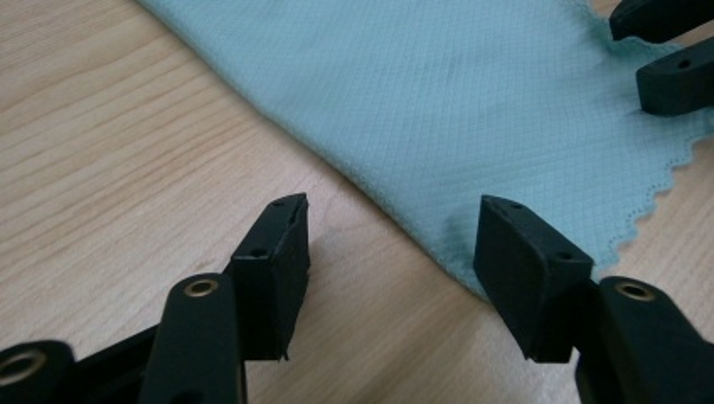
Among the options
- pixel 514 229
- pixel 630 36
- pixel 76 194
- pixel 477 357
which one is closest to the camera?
pixel 514 229

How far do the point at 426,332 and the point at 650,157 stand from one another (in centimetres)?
9.0

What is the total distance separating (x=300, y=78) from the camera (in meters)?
0.134

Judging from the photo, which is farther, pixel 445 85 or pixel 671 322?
pixel 445 85

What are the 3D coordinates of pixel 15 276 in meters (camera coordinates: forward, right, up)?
(0.106, -0.099, -0.022)

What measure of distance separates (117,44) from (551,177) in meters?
0.171

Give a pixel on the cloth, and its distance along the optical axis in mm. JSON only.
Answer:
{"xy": [470, 93], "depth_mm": 128}

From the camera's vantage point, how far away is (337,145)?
11.3 cm

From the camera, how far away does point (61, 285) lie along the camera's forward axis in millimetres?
105

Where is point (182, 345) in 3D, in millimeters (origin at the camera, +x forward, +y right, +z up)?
(53, -26, -21)

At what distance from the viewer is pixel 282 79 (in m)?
0.138

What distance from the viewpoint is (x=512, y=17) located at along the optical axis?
157 millimetres

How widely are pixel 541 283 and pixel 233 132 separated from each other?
0.354 ft

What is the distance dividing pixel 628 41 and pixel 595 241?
97mm

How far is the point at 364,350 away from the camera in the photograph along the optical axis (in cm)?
9.8

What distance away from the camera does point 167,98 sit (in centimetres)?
13.6

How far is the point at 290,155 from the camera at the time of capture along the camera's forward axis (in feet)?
0.412

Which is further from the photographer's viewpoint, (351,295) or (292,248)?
(351,295)
